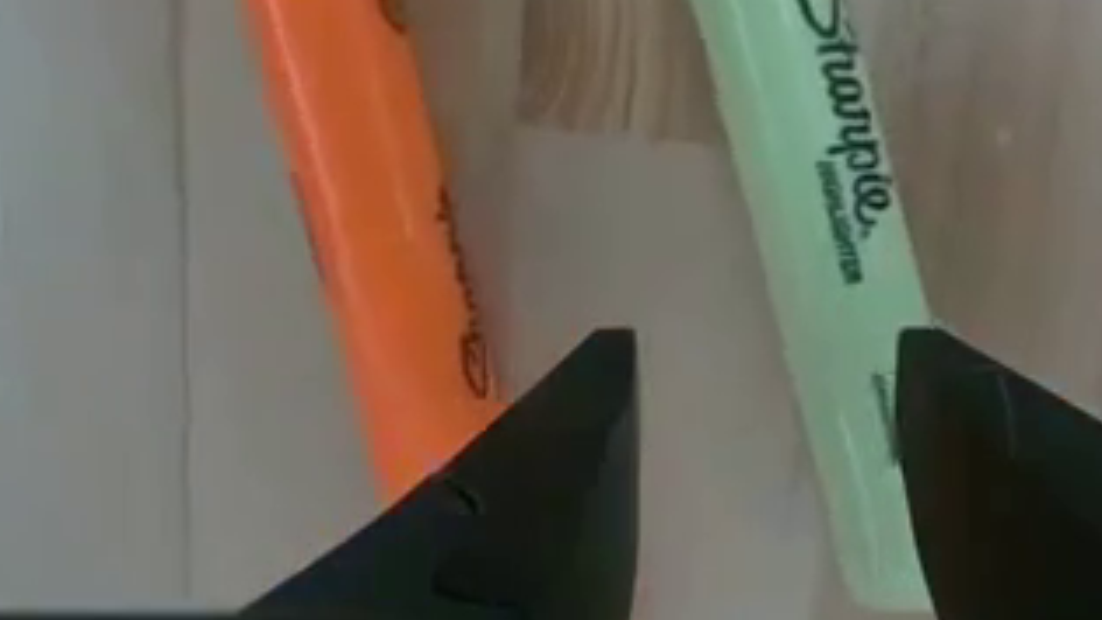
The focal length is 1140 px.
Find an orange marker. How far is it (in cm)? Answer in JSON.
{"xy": [337, 134], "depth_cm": 13.0}
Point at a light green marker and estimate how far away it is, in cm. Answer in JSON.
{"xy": [781, 134], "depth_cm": 12.9}
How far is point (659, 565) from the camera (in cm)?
15.4
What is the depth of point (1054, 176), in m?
0.141
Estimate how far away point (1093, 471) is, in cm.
7.5
